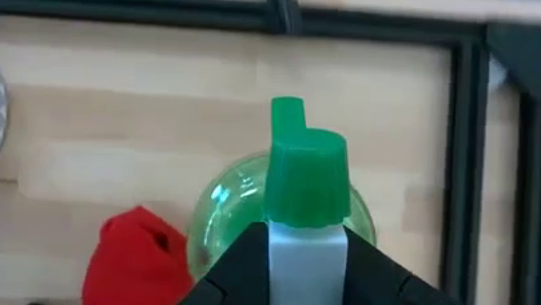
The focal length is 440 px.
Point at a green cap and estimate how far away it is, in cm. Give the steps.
Location: (309, 165)
Edges: (270, 162), (346, 162)
Apparent size = 346 - 270 = 76 px
Physical size ≈ 1.5 cm
Depth = focal length · physical size / apparent size = 440 · 1.5 / 76 = 8.7 cm
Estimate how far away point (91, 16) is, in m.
0.331
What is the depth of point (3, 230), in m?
0.332
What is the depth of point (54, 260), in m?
0.331
